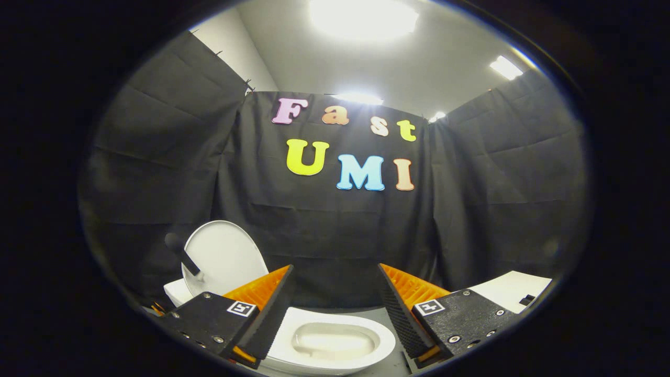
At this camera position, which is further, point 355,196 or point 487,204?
point 355,196

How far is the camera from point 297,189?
1.18 meters

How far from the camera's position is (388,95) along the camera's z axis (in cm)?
229.8

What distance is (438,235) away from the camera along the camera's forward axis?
1072mm

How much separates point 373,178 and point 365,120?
2.146 feet

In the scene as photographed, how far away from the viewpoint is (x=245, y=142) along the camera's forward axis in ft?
3.49

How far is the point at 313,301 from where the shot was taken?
3.287 ft

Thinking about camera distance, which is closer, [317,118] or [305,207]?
[305,207]

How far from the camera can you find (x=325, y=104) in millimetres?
1402

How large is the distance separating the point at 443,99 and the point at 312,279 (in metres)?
3.25

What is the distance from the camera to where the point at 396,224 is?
4.074ft

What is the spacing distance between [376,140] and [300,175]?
736mm

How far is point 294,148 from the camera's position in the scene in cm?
124.0

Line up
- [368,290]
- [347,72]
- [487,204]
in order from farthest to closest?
[347,72]
[368,290]
[487,204]

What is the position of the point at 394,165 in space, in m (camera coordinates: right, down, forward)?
(0.455, -0.288, 1.358)

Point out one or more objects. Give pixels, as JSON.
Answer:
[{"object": "toilet bowl", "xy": [335, 343]}]

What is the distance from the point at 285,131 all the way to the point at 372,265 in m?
1.37

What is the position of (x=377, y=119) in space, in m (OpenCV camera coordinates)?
(0.356, -0.824, 1.459)
